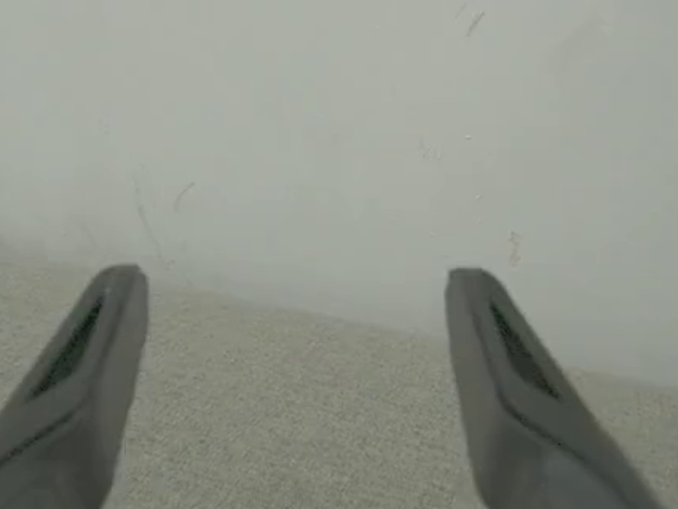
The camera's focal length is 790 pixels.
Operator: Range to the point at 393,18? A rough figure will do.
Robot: Around 41 cm
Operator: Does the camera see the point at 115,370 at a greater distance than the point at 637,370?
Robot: No
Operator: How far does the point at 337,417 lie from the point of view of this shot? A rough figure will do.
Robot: Around 31 cm
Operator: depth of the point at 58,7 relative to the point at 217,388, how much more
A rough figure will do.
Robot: Around 17 cm
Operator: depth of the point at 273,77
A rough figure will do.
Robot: Around 46 cm
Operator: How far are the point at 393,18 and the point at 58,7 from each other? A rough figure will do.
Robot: Around 24 cm
